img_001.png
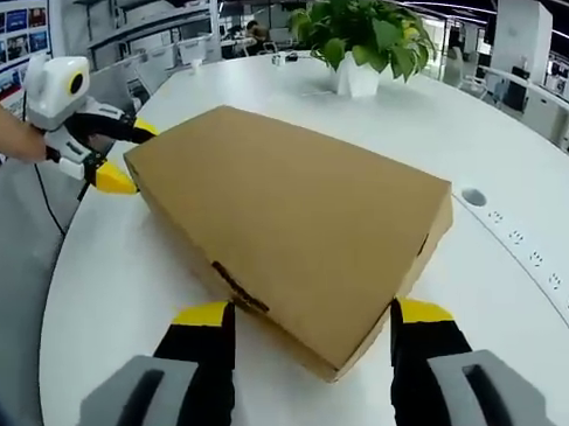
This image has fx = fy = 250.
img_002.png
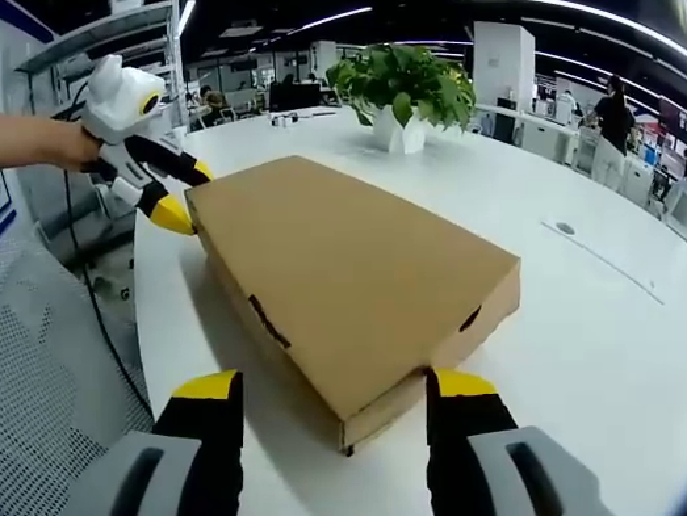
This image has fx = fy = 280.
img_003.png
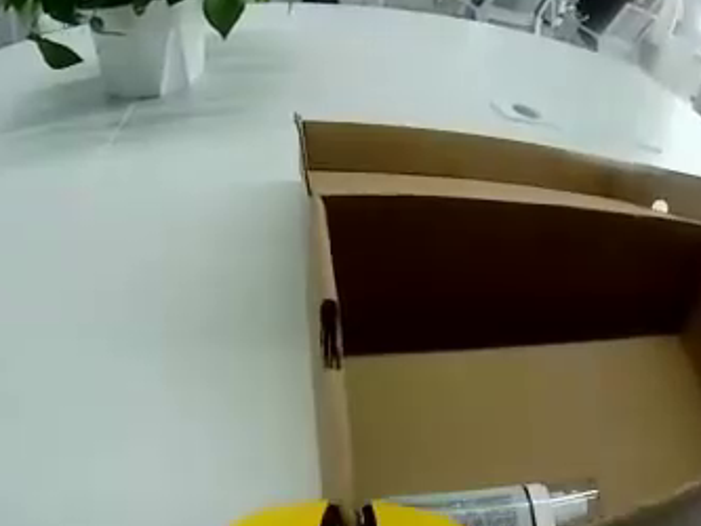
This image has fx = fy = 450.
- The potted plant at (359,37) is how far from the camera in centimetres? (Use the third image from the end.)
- about 43.1 cm
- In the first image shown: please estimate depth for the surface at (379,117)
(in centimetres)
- about 47.3 cm
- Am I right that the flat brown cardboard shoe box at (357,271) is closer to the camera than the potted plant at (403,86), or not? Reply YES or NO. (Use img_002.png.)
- YES
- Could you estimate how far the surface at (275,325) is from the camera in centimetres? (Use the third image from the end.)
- about 9.9 cm
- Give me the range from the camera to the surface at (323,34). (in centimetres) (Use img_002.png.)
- about 511.1 cm
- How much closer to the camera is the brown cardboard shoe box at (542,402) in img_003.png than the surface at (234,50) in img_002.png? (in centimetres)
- 459.8 cm
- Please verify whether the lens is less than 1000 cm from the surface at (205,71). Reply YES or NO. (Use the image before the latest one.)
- YES
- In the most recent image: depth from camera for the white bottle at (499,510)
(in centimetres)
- about 15.8 cm
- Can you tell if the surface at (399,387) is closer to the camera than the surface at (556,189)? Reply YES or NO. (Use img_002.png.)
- YES
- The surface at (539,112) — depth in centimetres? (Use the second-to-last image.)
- about 365.9 cm
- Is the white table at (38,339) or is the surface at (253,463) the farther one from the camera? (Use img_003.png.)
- the white table at (38,339)
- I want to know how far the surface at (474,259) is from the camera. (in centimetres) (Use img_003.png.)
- about 22.9 cm
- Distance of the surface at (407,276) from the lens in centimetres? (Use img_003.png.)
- about 23.1 cm
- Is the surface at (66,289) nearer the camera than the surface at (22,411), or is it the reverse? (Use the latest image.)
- the surface at (22,411)
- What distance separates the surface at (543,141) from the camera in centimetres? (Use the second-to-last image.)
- about 217.0 cm
